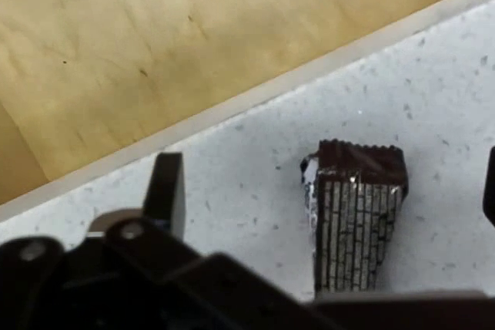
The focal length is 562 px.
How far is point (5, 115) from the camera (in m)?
0.389
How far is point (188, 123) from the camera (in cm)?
23.5
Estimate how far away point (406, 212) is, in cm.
21.0
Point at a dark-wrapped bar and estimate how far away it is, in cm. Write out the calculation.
Pixel: (358, 222)
Edge pixels: (309, 219), (398, 209)
Size in pixels = √((398 − 309)² + (219 − 209)²) = 90 px
Real size ≈ 2.9 cm
Distance = focal length × real size ÷ size in pixels = 562 × 2.9 ÷ 90 = 18.1 cm
